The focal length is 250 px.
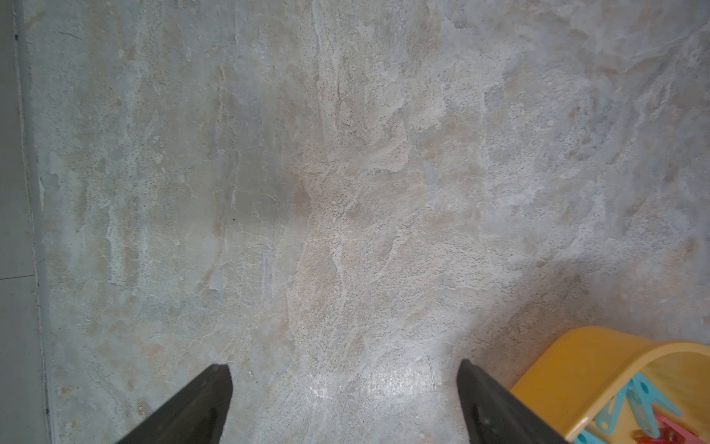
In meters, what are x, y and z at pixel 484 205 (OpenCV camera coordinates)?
(0.115, -0.018, 0.208)

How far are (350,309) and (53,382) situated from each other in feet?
0.815

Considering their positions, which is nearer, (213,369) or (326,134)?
(213,369)

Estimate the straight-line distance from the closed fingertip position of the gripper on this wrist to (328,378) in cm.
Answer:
12.9

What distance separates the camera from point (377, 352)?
0.207 m

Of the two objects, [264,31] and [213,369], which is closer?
[213,369]

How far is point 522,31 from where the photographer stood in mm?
207

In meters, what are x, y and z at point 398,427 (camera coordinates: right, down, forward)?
(0.043, 0.154, 0.207)

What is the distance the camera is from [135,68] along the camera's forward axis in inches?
7.94

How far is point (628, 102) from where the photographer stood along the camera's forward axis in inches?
8.16

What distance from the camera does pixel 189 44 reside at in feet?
0.664

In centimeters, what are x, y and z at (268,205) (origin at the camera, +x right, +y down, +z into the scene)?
(-6.4, -1.8, 20.5)

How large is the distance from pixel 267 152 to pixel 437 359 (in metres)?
0.214

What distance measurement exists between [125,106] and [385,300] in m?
0.259

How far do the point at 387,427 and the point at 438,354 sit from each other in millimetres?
71

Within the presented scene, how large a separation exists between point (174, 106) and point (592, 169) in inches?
13.85

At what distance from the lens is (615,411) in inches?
7.60

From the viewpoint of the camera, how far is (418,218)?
0.680 ft

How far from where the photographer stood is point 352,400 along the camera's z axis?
0.677ft

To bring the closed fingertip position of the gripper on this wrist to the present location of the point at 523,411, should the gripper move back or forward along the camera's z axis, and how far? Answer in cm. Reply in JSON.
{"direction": "back", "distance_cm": 2.8}

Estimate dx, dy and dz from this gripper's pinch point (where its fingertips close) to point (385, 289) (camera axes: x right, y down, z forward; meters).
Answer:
(0.032, -0.004, 0.112)

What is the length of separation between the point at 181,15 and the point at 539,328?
1.258 ft

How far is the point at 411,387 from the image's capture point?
0.207m

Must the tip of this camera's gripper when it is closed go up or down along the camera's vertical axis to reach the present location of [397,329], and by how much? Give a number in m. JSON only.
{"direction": "down", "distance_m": 0.027}
